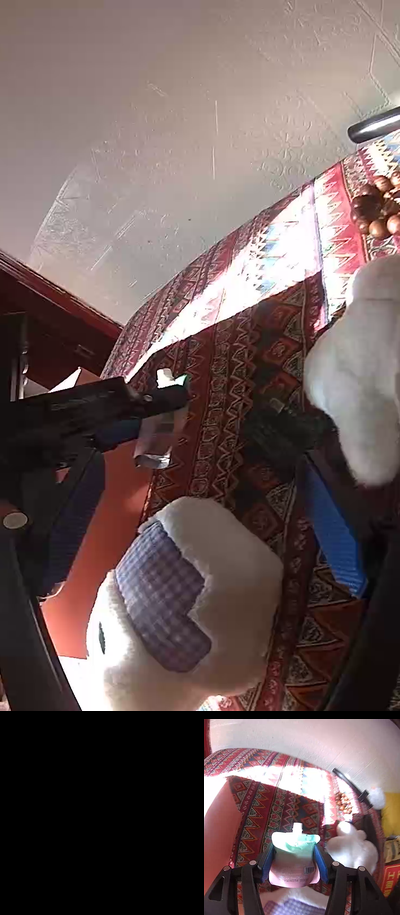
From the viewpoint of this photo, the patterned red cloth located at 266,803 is 21.8 cm away.
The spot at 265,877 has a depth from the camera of 6.6 cm.
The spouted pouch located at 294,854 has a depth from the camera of 10.4 cm.
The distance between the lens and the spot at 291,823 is 22.7 cm.
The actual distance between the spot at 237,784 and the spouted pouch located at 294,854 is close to 24.0 cm.
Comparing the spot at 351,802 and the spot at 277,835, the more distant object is the spot at 351,802.
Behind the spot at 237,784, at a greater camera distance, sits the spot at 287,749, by 21.0 cm.
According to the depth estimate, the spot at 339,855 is 20.7 cm from the camera.
